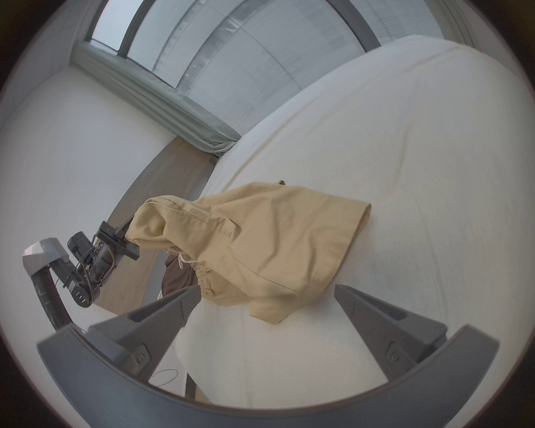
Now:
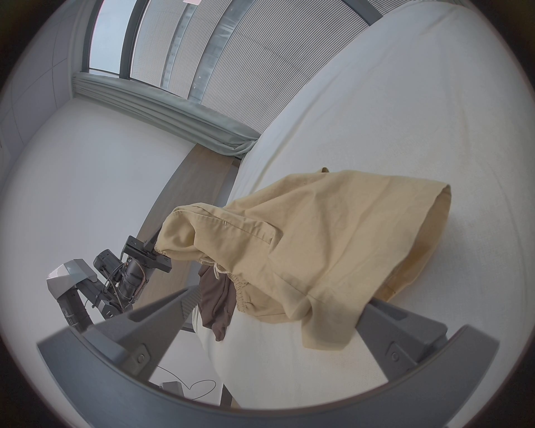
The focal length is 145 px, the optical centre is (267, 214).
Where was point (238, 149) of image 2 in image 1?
[217, 147]
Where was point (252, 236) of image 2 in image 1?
[215, 230]
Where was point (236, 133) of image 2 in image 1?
[217, 131]
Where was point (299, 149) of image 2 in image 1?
[269, 159]
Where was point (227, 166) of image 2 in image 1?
[203, 163]
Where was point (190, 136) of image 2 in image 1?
[173, 127]
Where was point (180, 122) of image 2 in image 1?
[165, 111]
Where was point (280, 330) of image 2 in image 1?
[233, 311]
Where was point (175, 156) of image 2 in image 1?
[154, 145]
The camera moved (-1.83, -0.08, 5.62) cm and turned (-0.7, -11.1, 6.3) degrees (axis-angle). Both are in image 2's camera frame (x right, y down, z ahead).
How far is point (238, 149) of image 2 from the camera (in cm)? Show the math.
Same point in image 1: (217, 147)
Lens distortion: too large to triangulate
Depth ≈ 122.0 cm
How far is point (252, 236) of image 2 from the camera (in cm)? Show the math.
Same point in image 1: (215, 230)
Lens distortion: small
Without the rotation = (215, 230) rotated by (0.7, 11.1, -6.3) degrees = (247, 231)
Disparity in x = 247 - 252 = -5 px, too small to triangulate
Depth ≈ 21.9 cm
